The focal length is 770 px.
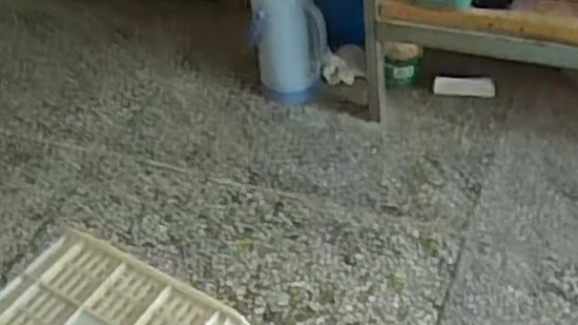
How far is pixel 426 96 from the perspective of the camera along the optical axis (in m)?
2.009

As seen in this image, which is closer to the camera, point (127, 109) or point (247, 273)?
point (247, 273)

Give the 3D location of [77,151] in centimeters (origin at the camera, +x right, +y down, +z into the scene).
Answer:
(-53.1, -2.7, 194.6)

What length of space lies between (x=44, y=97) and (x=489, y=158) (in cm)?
120.4

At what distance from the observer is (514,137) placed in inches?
74.46

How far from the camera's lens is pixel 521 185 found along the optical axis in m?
1.762

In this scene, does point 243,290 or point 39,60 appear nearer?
point 243,290

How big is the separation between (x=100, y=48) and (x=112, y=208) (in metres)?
0.634

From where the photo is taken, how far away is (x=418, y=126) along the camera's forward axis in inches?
75.46

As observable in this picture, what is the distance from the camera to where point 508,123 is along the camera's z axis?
192.2cm

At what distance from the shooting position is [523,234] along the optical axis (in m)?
1.660

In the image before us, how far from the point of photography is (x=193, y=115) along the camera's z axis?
79.50 inches

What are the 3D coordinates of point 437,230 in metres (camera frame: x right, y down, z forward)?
(0.323, 0.148, 1.669)

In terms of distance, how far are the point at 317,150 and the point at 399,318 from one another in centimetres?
51.8

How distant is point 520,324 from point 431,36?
0.665 meters

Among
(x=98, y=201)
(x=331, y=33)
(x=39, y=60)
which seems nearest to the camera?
(x=98, y=201)

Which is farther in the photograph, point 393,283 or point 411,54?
point 411,54

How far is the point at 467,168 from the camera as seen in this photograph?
5.948 ft

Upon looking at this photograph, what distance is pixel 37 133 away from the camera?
2.026 metres

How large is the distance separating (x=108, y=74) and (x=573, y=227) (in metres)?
1.299

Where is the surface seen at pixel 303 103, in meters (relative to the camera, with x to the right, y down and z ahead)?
(0.037, -0.154, 2.008)

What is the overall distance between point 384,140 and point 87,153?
29.06 inches

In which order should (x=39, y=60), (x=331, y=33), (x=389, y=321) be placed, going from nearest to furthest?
1. (x=389, y=321)
2. (x=331, y=33)
3. (x=39, y=60)
